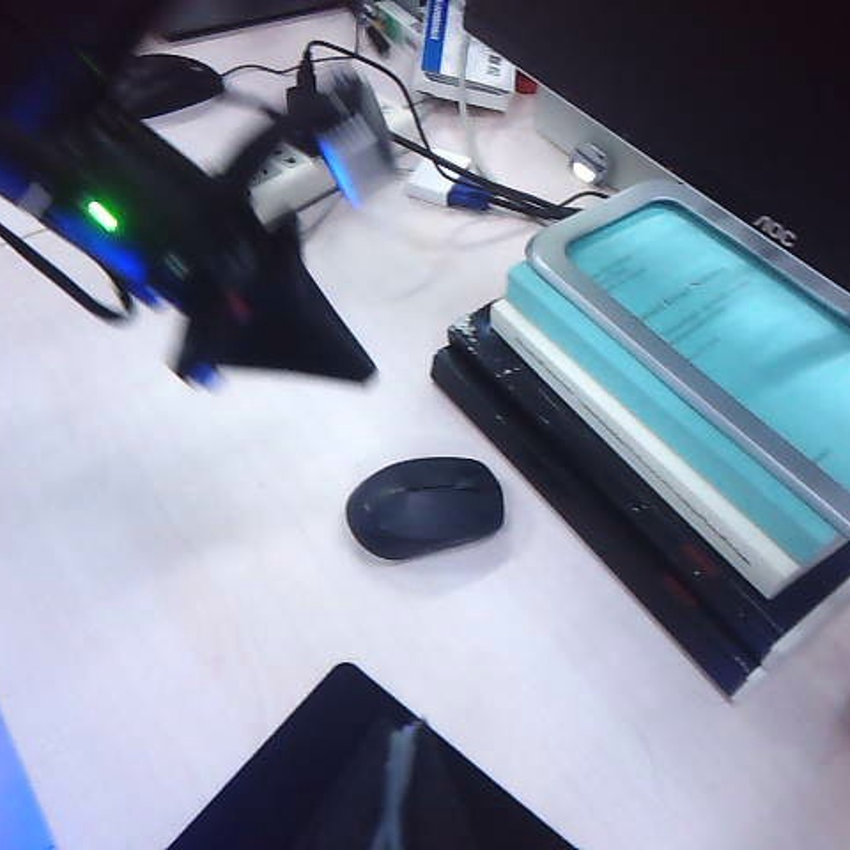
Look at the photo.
> Hey, how wide's the black mouse at column 420, row 505? I need it in centimetres.
5.8 centimetres
> Between the black mouse at column 420, row 505 and the power strip, which is at greater depth?
The power strip
> How long does the black mouse at column 420, row 505 measure from end to end? I need it in centimetres.
9.3 centimetres
